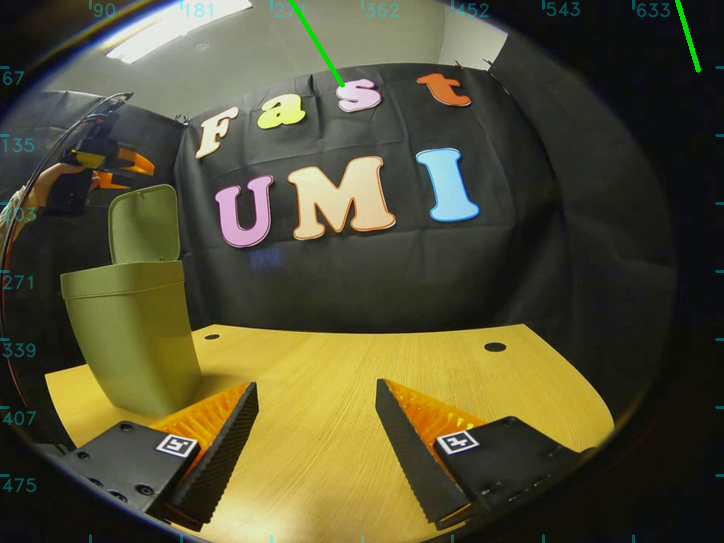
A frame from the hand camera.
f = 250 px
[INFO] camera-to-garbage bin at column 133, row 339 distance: 21.2 centimeters
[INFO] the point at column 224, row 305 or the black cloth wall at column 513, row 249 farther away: the point at column 224, row 305
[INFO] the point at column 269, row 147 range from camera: 90.2 centimeters
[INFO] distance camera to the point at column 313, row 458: 20.8 centimeters
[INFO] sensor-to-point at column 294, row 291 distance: 86.9 centimeters
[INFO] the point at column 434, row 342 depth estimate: 59.7 centimeters
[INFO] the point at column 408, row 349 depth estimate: 57.0 centimeters
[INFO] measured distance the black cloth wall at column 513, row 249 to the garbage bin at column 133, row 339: 99.4 centimeters
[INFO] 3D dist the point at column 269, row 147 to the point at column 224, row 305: 82.0 centimeters
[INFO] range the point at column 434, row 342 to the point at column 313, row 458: 45.9 centimeters
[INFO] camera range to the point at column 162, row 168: 87.8 centimeters
